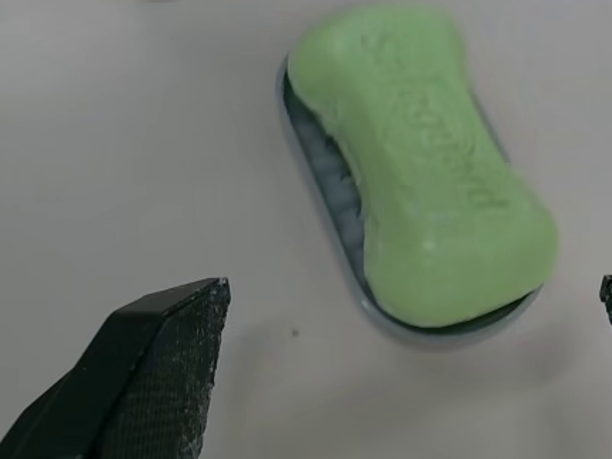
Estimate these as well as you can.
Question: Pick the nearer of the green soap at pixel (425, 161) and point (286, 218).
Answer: green soap at pixel (425, 161)

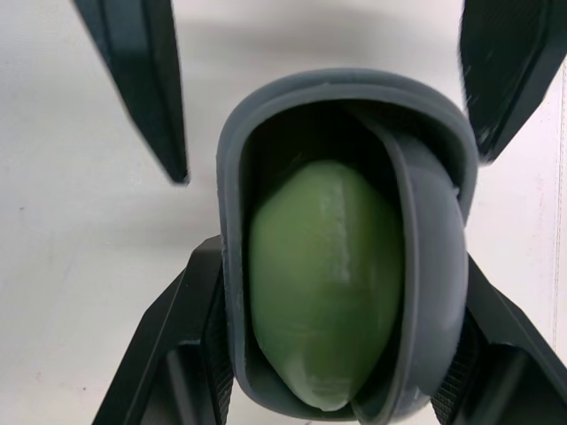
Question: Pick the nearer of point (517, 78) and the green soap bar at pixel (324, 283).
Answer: green soap bar at pixel (324, 283)

